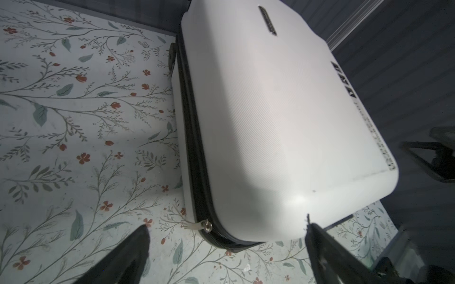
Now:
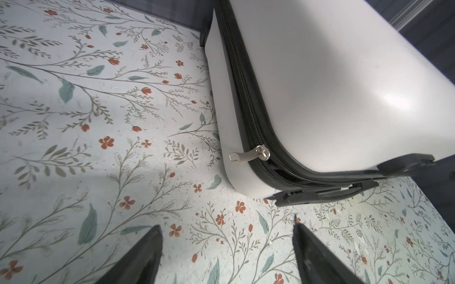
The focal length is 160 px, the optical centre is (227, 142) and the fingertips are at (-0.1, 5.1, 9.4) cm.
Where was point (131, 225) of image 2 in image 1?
[111, 223]
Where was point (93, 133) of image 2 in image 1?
[70, 151]
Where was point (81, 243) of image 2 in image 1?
[72, 239]
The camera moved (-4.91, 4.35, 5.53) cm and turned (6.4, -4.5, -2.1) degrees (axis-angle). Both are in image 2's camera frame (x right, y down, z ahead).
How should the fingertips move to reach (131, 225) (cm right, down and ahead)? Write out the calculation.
In image 1: (111, 223)
Lens distortion: small, but non-square pixels can throw off triangulation
Estimated depth: about 17.4 cm
Right of the camera: about -10.5 cm
Down from the camera: about 8.5 cm
Offset = (right, down, depth) - fingertips = (-10.5, 8.5, 17.4) - (-0.1, 5.1, 9.4) = (-10.4, 3.4, 8.0) cm
Between the fingers? no
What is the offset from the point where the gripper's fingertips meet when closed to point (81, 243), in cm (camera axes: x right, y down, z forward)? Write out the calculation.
In image 1: (72, 239)
Lens distortion: small
With the camera's turn undone = (72, 239) rotated by (-6.4, 4.5, 2.1) degrees = (81, 251)
Parallax in y = 251 - 243 = 8 px, too small to triangulate
Estimated depth: about 15.2 cm
Right of the camera: about -14.0 cm
Down from the camera: about 9.0 cm
Offset = (right, down, depth) - fingertips = (-14.0, 9.0, 15.2) - (-0.1, 5.1, 9.4) = (-13.9, 3.9, 5.8) cm
Between the fingers? no
